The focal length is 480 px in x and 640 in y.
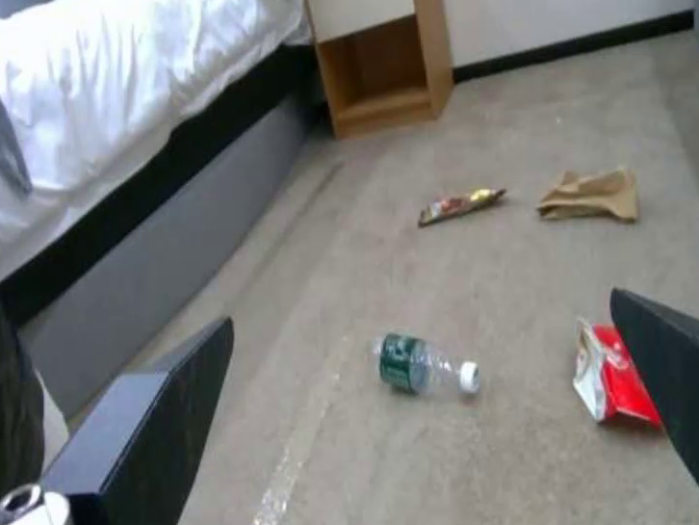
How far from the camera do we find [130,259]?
3.477 ft

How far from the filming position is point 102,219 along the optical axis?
1006 mm

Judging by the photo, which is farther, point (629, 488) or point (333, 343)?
point (333, 343)

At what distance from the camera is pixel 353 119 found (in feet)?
5.68

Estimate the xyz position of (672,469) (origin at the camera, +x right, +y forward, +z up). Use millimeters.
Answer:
(355, 494, -171)

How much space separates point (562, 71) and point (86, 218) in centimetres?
143.3

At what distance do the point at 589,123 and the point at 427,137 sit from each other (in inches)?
19.21

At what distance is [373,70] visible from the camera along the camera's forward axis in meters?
1.85

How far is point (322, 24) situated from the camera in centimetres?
161.0

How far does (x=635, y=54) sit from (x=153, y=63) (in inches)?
55.85

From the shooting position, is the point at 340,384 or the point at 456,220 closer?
the point at 340,384

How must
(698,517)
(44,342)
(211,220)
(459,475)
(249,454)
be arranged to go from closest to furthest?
(698,517) < (459,475) < (249,454) < (44,342) < (211,220)

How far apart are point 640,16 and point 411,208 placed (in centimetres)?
103.2

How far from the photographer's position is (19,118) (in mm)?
831

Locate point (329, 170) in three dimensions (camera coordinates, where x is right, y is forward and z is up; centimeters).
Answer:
(-6.2, 156.3, 22.4)

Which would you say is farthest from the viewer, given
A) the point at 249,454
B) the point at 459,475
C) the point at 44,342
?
the point at 44,342

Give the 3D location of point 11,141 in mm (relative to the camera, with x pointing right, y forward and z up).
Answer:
(-548, 813, 148)

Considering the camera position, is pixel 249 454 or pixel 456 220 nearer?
pixel 249 454

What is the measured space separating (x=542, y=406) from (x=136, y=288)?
0.86 meters

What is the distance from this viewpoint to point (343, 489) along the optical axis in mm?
632

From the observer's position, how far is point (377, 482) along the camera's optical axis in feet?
2.04

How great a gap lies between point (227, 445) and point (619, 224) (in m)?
0.75

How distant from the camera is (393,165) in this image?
4.658 feet
